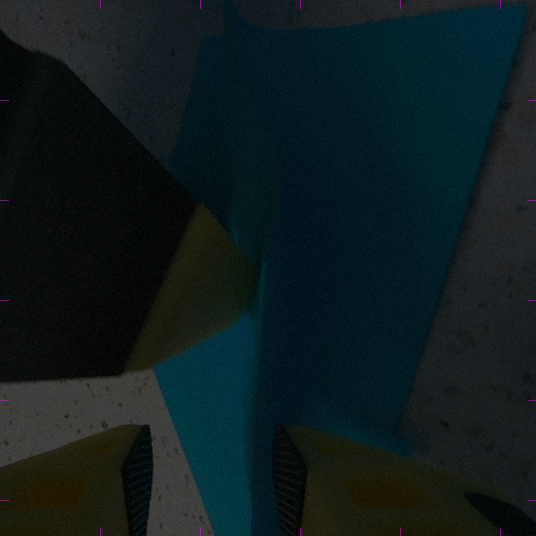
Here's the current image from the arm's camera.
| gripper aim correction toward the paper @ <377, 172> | 4.3 centimeters right, then 4.6 centimeters up |
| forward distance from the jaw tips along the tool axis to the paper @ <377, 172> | 4.9 centimeters |
